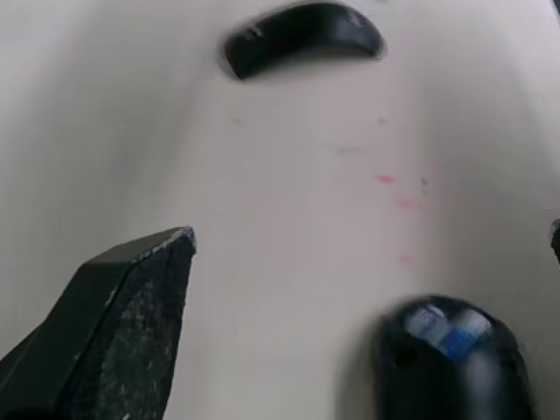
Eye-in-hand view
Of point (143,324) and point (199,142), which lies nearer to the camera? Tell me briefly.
Looks like point (143,324).
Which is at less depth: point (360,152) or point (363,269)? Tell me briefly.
Point (363,269).
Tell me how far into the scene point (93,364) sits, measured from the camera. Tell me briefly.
Around 2.5 inches.
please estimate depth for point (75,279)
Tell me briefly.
2.9 inches.
